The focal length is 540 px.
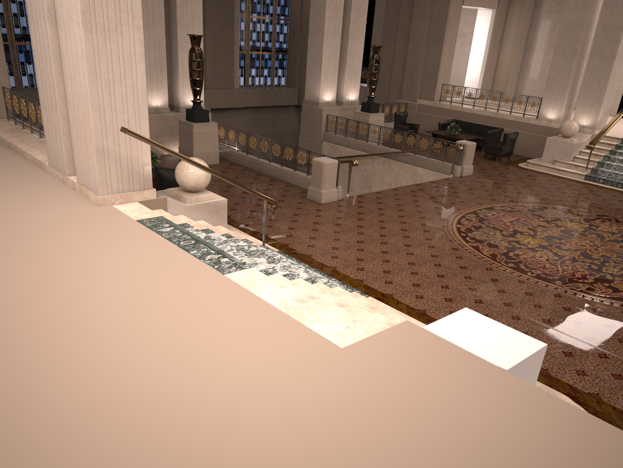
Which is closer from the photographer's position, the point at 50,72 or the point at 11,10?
the point at 50,72

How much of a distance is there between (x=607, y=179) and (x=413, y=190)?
5.65 meters

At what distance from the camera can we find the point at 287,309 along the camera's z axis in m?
4.46

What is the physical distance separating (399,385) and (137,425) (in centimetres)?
168

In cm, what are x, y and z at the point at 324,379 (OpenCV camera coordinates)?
(8, 97, 354)

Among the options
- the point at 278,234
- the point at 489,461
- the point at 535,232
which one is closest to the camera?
the point at 489,461

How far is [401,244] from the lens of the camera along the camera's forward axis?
8954 millimetres

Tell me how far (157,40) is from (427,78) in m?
10.2

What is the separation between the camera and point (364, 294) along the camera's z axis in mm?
6715

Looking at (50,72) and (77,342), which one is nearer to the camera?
(77,342)

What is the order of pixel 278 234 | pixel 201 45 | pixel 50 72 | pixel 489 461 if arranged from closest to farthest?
pixel 489 461 < pixel 50 72 < pixel 278 234 < pixel 201 45

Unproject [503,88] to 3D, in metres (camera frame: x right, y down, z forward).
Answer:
(7.82, -5.88, 22.85)

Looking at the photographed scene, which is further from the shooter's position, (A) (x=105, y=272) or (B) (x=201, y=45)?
(B) (x=201, y=45)

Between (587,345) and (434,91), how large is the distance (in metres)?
15.0

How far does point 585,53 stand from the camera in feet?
52.9

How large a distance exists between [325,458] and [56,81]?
6058mm

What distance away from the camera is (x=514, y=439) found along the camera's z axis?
3096 millimetres

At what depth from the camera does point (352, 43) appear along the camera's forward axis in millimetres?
17379

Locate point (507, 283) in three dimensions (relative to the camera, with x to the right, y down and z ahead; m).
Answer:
(2.82, 0.71, 7.75)

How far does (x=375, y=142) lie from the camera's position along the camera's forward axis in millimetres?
16979

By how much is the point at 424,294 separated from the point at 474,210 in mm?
4548

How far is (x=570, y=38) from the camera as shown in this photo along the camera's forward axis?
627 inches

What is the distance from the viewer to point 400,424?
3157 mm
